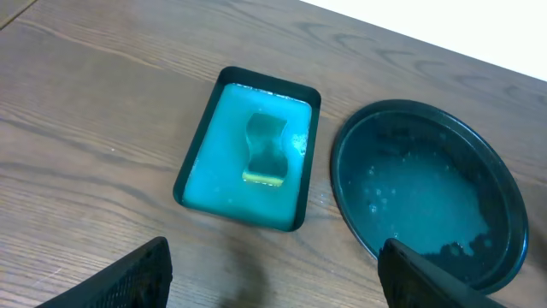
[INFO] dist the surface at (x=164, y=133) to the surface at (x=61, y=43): 27.6 cm.
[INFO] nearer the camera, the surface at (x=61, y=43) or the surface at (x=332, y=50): The surface at (x=61, y=43).
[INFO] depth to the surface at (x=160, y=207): 40.3 cm.
